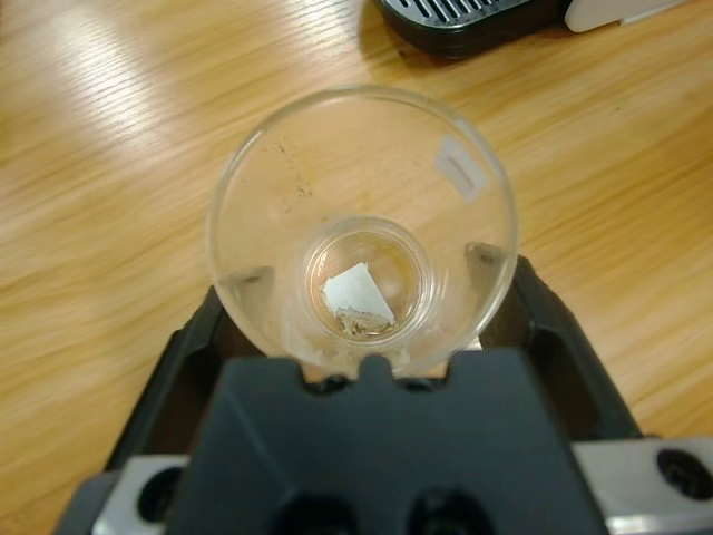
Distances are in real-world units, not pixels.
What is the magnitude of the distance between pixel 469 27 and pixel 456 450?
18.5 cm

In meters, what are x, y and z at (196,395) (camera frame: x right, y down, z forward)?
(-0.040, 0.025, 0.079)

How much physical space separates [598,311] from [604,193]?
2.42 inches

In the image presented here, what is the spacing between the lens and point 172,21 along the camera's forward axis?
179 mm

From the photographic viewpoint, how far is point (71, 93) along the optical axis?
171mm

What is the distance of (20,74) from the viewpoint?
0.565ft

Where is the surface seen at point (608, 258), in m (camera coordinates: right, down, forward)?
(0.121, -0.015, 0.162)

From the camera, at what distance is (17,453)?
0.14 metres

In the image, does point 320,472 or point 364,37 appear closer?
point 320,472

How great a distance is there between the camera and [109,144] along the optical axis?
0.17 m

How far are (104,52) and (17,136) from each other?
0.210 feet

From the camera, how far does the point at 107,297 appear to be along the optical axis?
154mm

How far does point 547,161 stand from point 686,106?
94 mm

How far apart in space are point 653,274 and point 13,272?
1.020 ft

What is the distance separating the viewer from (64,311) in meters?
0.15

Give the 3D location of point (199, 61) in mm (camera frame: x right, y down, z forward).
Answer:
(-88, -121, 175)

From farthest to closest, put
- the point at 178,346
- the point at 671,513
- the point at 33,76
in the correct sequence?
the point at 33,76, the point at 178,346, the point at 671,513

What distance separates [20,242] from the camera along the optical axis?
0.514 feet

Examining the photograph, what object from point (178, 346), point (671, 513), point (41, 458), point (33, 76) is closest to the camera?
point (671, 513)

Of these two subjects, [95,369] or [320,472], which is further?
[95,369]

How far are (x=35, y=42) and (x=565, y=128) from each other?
299 mm

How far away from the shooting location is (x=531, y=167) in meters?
0.17

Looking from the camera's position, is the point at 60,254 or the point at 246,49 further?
the point at 246,49
